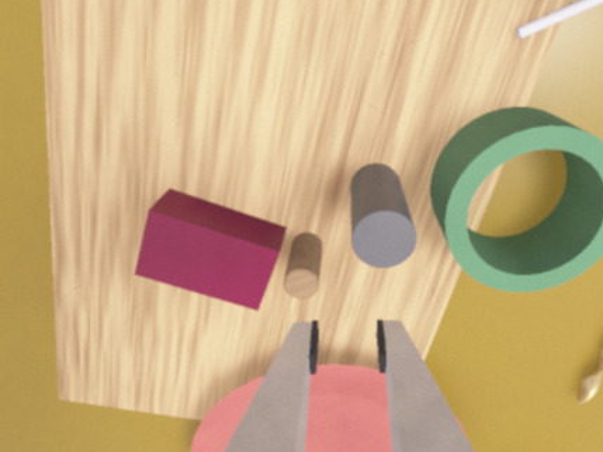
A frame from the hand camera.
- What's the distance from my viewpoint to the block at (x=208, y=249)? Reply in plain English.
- Somewhere near 27.1 cm.
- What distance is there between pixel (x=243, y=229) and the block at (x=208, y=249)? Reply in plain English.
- Around 2.3 cm, point to point.
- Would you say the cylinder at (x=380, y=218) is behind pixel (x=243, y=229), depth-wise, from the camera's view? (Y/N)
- N.
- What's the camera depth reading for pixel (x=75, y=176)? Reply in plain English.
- 29.6 cm.
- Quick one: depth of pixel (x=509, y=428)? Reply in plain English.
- Depth: 36.5 cm.
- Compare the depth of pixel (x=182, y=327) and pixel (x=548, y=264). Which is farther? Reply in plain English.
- Pixel (x=182, y=327) lies farther out.
